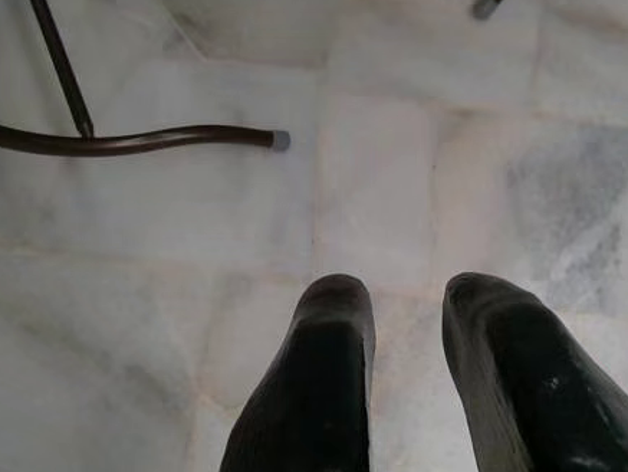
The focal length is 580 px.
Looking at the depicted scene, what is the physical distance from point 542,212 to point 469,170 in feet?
0.356

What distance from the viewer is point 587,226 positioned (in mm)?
712

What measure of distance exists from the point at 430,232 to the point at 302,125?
0.789 ft

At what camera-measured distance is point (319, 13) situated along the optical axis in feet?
2.888

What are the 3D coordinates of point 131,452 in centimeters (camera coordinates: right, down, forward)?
(-22.2, 26.2, 70.3)

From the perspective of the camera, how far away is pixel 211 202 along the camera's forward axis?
804 millimetres

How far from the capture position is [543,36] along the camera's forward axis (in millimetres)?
822

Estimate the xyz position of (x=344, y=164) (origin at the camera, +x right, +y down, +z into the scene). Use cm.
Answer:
(3.9, -9.7, 79.2)

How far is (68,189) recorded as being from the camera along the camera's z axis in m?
0.854

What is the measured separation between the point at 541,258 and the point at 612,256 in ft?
0.288

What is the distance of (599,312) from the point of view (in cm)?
67.6

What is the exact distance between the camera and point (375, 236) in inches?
29.36

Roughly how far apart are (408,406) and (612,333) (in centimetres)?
25.9

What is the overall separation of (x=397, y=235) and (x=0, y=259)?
22.07 inches

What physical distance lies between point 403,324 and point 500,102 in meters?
0.340

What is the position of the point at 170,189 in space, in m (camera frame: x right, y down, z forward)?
(-0.203, -0.066, 0.824)

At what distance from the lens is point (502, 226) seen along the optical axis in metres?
0.725

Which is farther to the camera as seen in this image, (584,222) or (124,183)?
(124,183)

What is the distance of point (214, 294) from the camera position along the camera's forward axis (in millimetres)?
755

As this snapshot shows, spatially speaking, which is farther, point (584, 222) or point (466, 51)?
point (466, 51)
